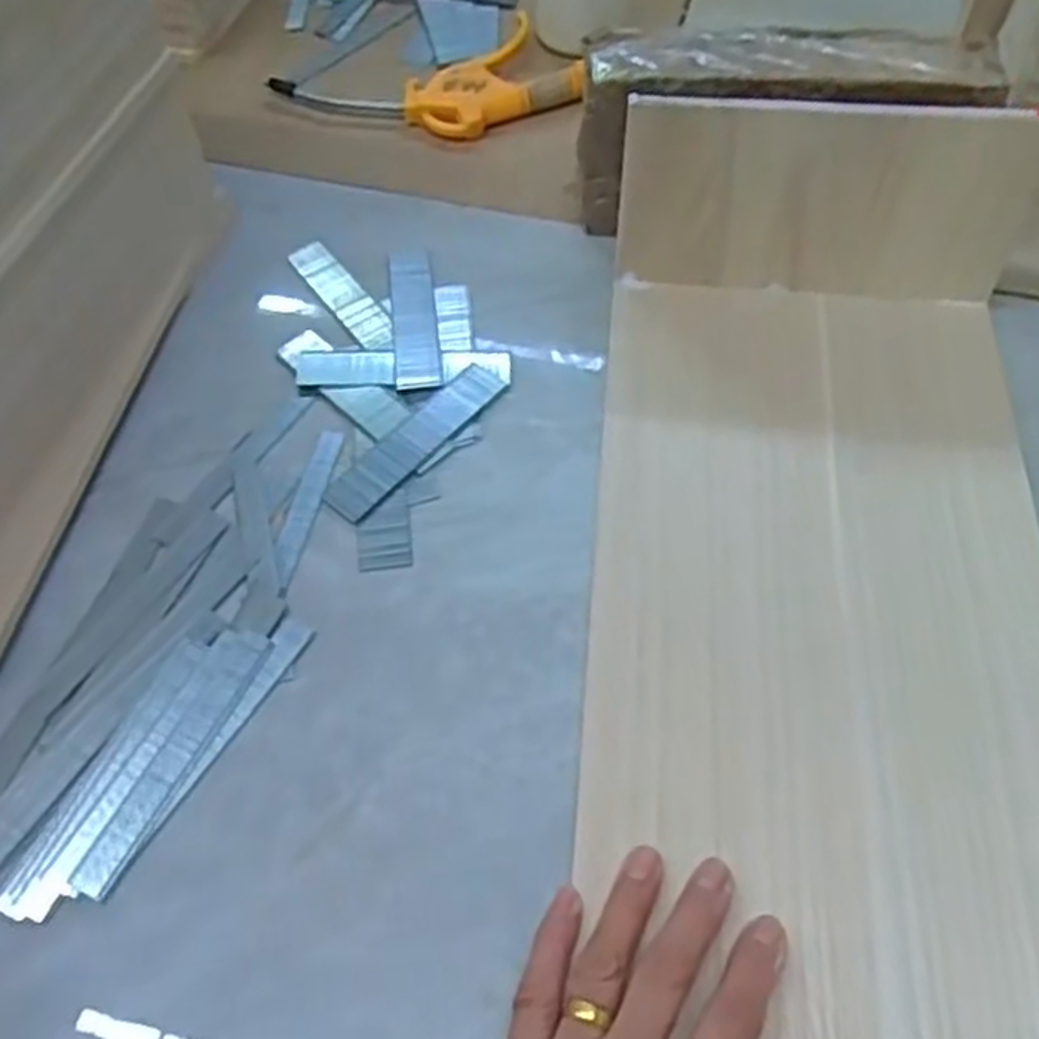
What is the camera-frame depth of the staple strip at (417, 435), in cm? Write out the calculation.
Opposite edges: (335, 512), (494, 370)
Physical size parallel to the image plane: about 10.5 cm
Size in the image = sqrt((494 - 335)^2 + (512 - 370)^2) = 213 px
Focal length: about 1000 px
Depth = focal length * physical size / size in the image = 1000 * 10.5 / 213 = 49.3 cm
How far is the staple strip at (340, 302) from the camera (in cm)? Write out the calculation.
Opposite edges: (301, 247), (391, 348)
Physical size parallel to the image plane: about 7.4 cm
Size in the image = sqrt((391 - 301)^2 + (348 - 247)^2) = 135 px
Depth = focal length * physical size / size in the image = 1000 * 7.4 / 135 = 54.8 cm
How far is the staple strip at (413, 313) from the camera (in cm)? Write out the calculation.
Opposite edges: (411, 251), (419, 390)
Physical size parallel to the image plane: about 7.5 cm
Size in the image = sqrt((419 - 411)^2 + (390 - 251)^2) = 139 px
Depth = focal length * physical size / size in the image = 1000 * 7.5 / 139 = 54.0 cm
